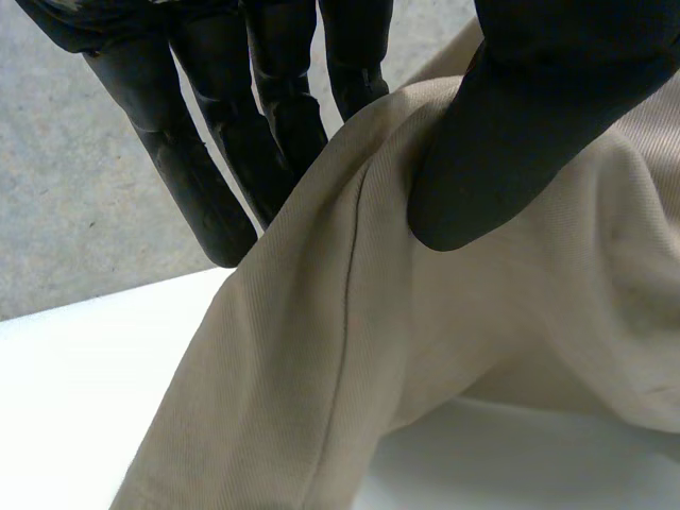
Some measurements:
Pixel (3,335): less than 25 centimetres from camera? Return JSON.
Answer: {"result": false}
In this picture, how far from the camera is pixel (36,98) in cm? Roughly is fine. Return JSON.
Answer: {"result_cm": 50}
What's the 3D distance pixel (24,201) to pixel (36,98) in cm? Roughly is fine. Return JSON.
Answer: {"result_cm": 13}
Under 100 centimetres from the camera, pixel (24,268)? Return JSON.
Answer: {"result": true}
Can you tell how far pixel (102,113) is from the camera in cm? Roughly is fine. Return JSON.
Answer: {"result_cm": 54}
